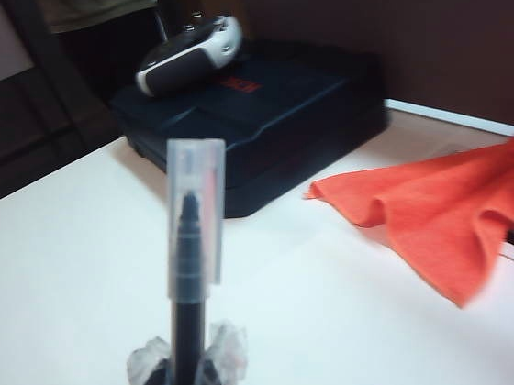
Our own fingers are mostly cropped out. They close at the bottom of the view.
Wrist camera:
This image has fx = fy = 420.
**Question:** Robot, how far are your fingertips from the dark barrel at (187, 336)? Give it in mm.
**Answer:** 8 millimetres

